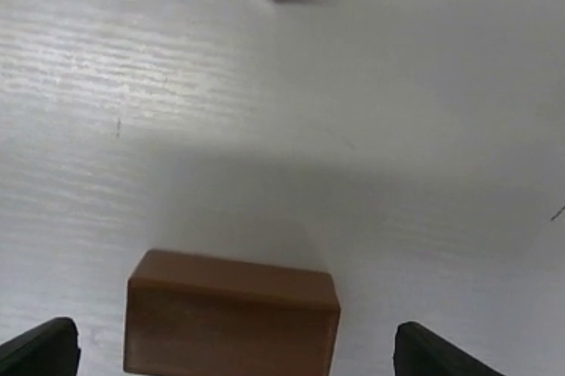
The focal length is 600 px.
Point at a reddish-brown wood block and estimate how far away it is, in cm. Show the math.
Location: (207, 319)
Edge pixels: (126, 309), (334, 336)
Span in pixels = sqrt((334 - 126)^2 + (336 - 309)^2) = 210 px
Physical span: about 5.8 cm
Distance = focal length * physical span / span in pixels = 600 * 5.8 / 210 = 16.6 cm
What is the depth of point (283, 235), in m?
0.188
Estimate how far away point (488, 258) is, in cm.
18.9
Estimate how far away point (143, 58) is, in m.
0.173
